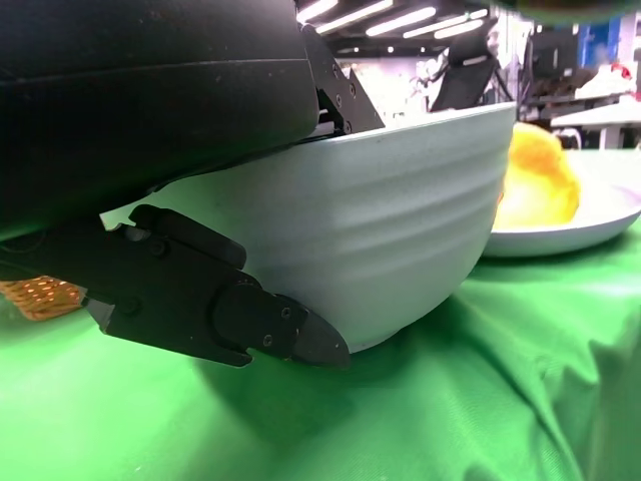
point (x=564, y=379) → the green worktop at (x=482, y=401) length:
1.4 inches
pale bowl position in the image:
(x=391, y=230)
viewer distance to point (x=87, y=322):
10.2 inches
